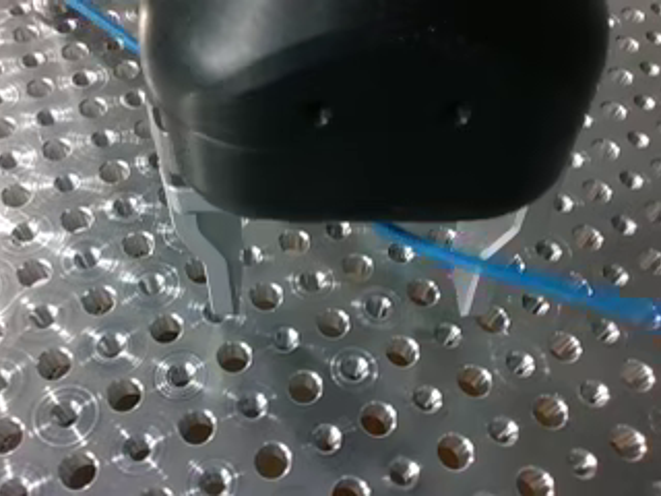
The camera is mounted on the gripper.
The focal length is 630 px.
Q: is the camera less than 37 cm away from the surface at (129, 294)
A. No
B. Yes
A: B
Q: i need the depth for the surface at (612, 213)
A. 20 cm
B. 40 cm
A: A
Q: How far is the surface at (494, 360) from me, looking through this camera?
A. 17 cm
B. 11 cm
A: A
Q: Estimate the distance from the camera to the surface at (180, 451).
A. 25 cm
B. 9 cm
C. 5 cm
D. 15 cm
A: D
